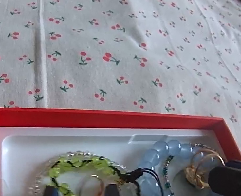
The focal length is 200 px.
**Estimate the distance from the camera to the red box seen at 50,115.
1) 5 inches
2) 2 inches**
1

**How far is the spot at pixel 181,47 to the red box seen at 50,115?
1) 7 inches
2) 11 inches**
2

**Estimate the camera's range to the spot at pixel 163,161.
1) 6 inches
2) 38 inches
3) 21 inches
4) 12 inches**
1

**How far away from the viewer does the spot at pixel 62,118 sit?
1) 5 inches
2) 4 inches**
1

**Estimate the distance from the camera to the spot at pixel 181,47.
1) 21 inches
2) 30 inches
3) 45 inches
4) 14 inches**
4

